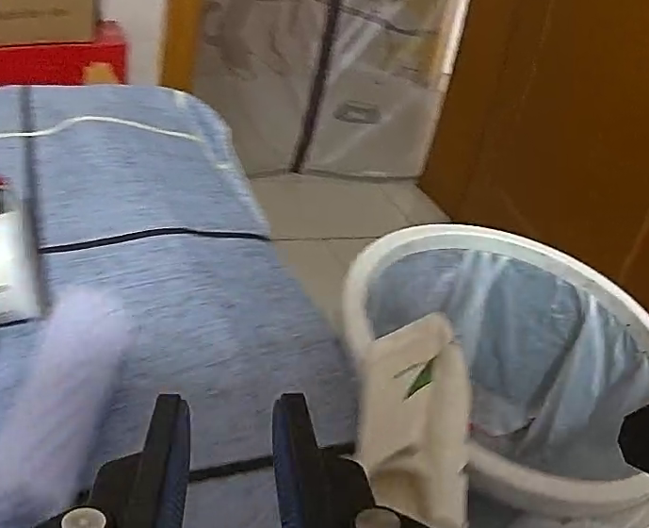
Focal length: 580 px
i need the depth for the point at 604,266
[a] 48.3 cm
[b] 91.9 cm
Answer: [b] 91.9 cm
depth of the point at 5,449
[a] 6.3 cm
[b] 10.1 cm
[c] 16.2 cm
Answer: [c] 16.2 cm
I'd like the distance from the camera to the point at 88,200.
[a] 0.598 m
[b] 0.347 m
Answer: [b] 0.347 m
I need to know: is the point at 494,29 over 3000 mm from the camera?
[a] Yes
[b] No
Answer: [b] No
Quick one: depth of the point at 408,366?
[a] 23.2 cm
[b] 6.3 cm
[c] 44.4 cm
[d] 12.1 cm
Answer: [a] 23.2 cm
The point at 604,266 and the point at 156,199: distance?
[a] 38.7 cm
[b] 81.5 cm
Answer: [b] 81.5 cm
